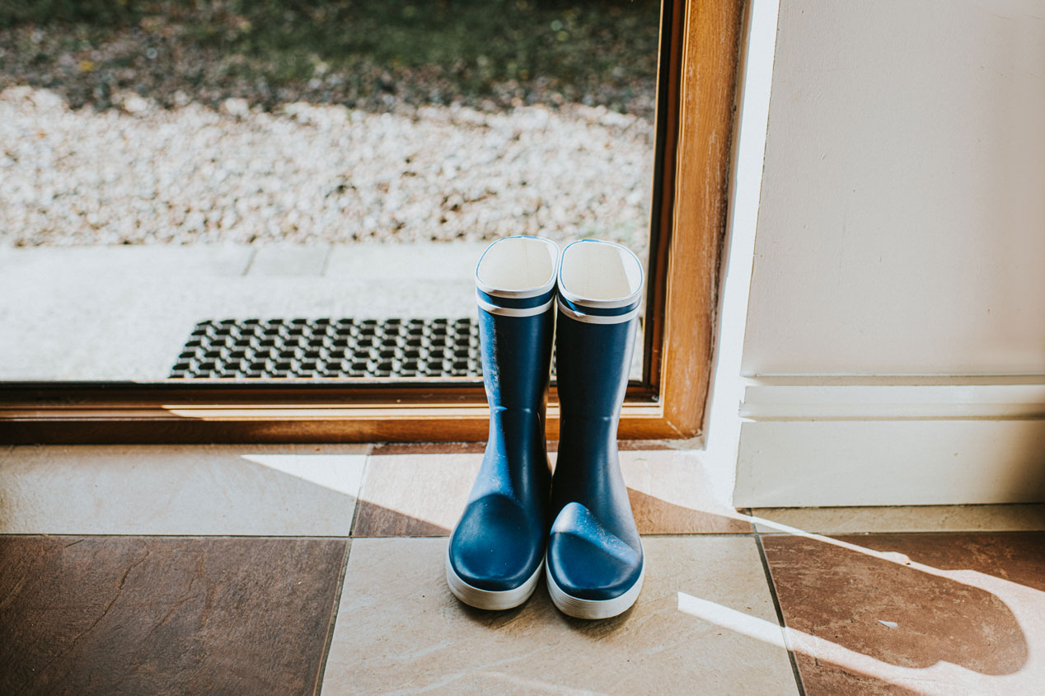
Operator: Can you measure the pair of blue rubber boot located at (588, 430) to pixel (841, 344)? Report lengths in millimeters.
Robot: Between the pair of blue rubber boot located at (588, 430) and pixel (841, 344), the distance is 258 mm.
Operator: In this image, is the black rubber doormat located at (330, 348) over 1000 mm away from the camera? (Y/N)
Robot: Y.
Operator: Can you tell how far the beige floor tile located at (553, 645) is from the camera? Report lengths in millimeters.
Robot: Measured from the camera, the beige floor tile located at (553, 645) is 983 mm away.
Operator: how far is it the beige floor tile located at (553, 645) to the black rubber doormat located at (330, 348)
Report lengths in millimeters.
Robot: The distance from the beige floor tile located at (553, 645) to the black rubber doormat located at (330, 348) is 578 mm.
